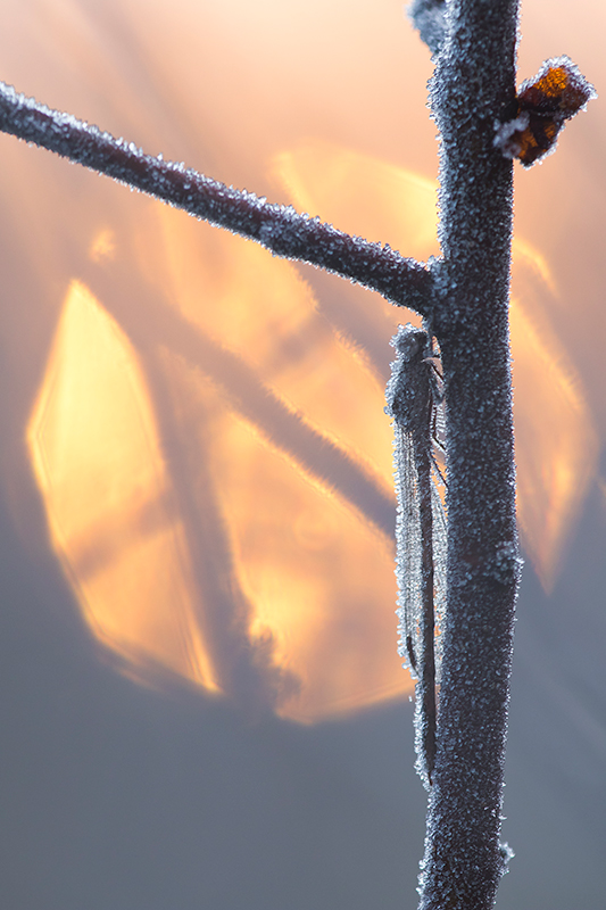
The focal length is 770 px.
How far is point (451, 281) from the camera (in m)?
0.054
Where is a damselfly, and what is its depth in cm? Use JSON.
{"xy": [420, 522], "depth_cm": 6.1}
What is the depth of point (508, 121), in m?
0.051
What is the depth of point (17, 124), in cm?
4.8
